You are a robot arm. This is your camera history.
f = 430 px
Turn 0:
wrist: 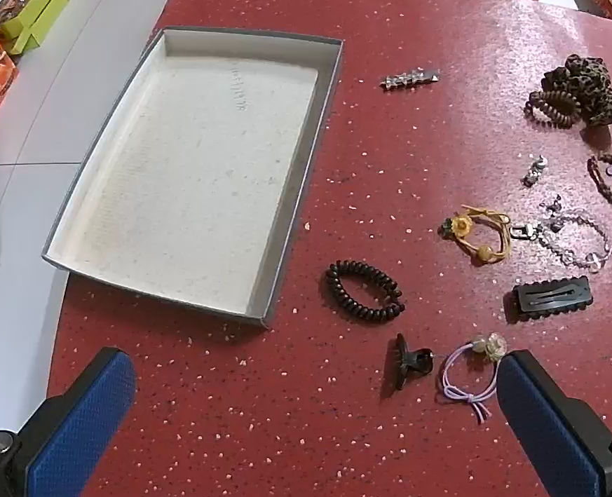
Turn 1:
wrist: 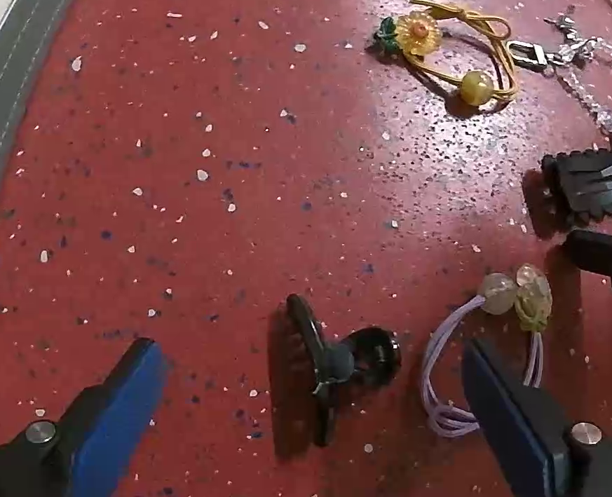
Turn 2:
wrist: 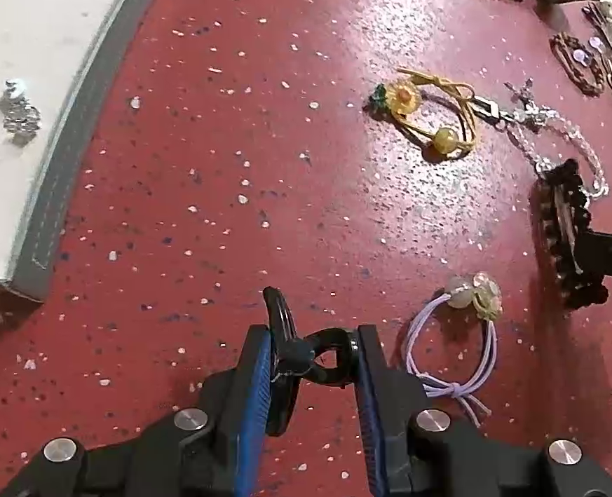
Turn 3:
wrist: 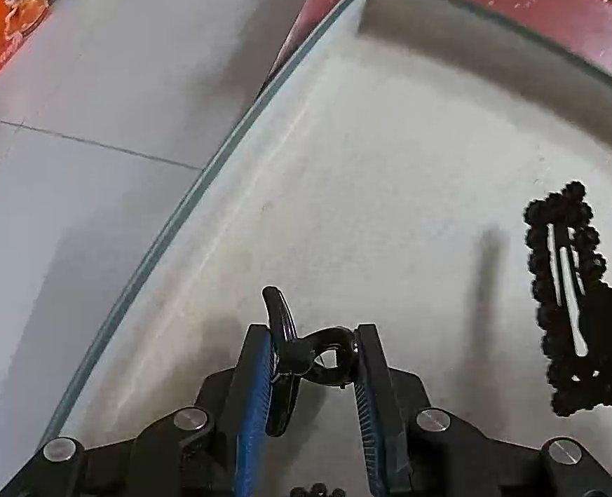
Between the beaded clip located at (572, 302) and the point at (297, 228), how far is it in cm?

About 10.2cm

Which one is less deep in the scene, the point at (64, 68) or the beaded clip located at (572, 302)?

The beaded clip located at (572, 302)

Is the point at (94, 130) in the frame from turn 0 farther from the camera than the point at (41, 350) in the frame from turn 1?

Yep

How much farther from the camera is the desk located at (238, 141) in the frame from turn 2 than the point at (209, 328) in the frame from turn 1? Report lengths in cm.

6.3cm

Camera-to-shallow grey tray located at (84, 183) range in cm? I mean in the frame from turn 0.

About 37.3cm

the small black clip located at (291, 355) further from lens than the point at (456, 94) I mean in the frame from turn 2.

Nope

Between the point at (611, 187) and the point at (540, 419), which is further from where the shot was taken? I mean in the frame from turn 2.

The point at (611, 187)

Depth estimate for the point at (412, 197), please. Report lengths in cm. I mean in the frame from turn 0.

About 37.0cm

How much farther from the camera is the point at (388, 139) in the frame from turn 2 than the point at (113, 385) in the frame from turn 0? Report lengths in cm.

10.7cm

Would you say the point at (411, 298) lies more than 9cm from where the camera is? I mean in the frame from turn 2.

Yep

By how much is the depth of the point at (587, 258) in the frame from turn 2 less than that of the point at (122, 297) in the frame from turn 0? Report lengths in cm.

16.9cm

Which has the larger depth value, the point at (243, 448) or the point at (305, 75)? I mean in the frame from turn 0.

The point at (305, 75)

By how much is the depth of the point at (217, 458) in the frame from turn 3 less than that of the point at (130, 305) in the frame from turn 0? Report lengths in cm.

27.2cm

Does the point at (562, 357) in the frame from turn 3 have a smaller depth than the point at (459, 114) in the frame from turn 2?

Yep

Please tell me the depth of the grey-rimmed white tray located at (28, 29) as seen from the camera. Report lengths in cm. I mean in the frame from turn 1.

About 11.3cm

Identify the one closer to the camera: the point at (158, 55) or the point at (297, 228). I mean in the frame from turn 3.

The point at (297, 228)

